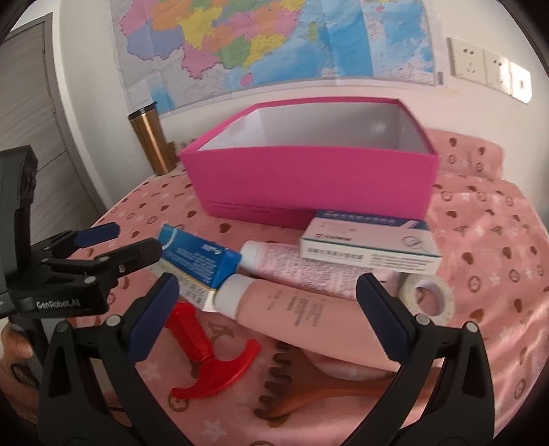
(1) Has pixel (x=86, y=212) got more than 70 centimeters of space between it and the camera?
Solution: yes
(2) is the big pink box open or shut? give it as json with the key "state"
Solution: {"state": "open"}
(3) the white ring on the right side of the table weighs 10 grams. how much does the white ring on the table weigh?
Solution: the white ring weighs 10 grams.
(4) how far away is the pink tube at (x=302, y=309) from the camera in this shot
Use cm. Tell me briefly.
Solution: The pink tube at (x=302, y=309) sits 14.2 centimeters from the camera.
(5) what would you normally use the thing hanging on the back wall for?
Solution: looking up places and geography
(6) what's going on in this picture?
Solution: a black gripper is reaching over a table with a patterned pink cloth, where a big pink box, some tube-shaped items, a red tool and other bits are laid out in front of a wall map.
